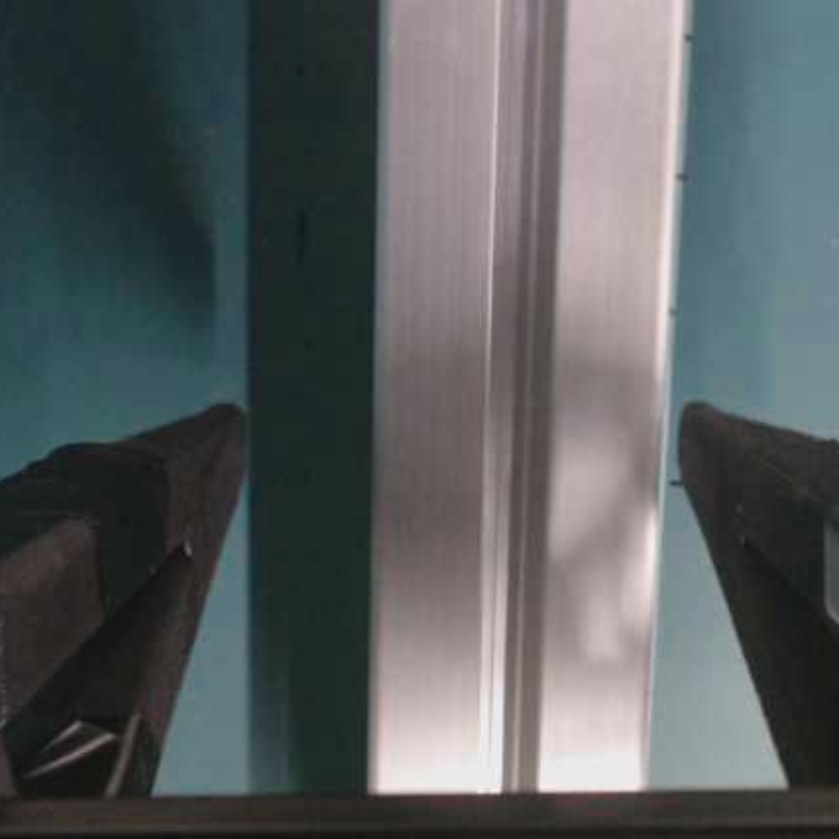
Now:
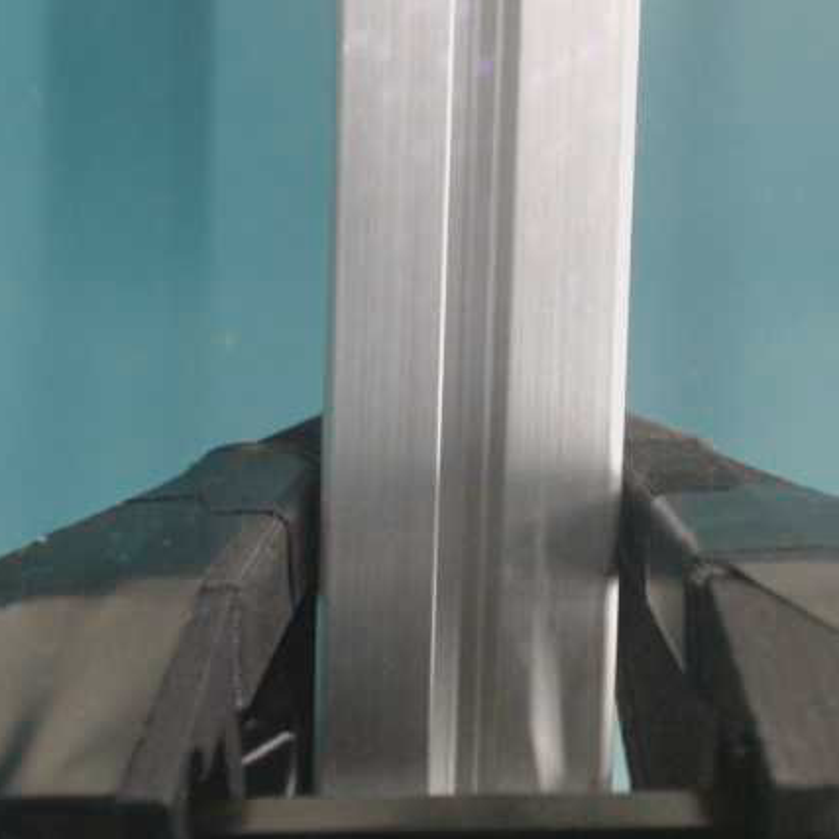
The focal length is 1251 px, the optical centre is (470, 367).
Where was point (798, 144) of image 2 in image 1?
out of view
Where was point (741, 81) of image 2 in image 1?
out of view
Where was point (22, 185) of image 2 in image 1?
out of view
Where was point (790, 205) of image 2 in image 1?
out of view
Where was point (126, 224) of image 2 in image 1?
out of view
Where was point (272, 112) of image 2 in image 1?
out of view
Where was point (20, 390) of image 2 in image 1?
out of view
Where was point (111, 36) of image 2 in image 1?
out of view
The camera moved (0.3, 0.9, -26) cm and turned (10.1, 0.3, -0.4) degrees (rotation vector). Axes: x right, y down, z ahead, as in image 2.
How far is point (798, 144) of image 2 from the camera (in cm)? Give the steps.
Match in image 1: out of view, so can't triangulate
Estimated depth ≈ 44.8 cm
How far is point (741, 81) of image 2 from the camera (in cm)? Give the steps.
Match in image 1: out of view, so can't triangulate
Estimated depth ≈ 44.8 cm
